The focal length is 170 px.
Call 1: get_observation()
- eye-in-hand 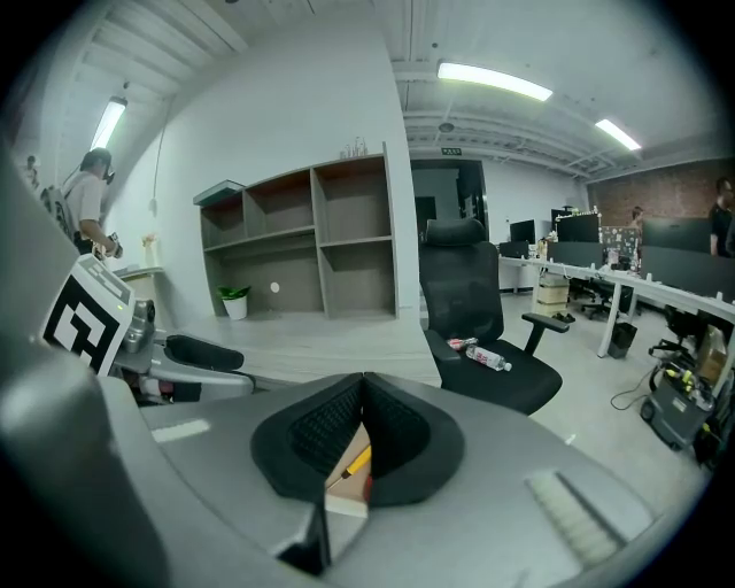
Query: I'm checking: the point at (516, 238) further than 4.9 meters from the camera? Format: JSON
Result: {"value": false}
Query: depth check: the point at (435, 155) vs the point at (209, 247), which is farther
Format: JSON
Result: {"value": "point at (435, 155)"}
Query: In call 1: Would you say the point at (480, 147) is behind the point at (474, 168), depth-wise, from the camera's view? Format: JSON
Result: {"value": false}
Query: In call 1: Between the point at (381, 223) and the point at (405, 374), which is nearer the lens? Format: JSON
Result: {"value": "point at (405, 374)"}
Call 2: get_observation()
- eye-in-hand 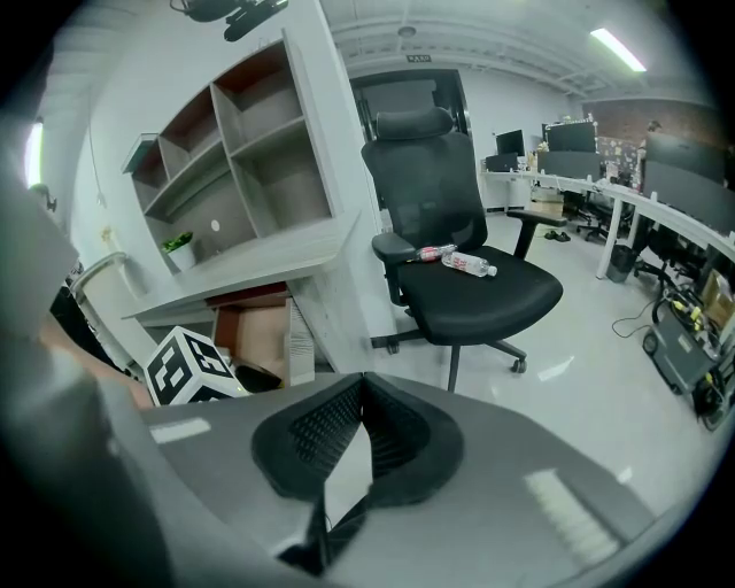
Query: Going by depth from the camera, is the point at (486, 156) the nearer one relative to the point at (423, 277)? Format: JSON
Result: {"value": false}
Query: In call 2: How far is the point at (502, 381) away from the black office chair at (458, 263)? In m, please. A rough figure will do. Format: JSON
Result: {"value_m": 0.6}
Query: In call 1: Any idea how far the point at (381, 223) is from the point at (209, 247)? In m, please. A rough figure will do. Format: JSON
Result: {"value_m": 0.8}
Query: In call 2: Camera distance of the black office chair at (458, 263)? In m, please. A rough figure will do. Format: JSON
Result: {"value_m": 0.6}
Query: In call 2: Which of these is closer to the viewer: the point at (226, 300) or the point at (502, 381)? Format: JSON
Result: {"value": "point at (226, 300)"}
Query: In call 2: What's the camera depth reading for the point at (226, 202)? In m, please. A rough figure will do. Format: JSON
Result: {"value_m": 0.5}
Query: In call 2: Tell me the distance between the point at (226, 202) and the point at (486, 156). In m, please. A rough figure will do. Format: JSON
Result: {"value_m": 3.4}
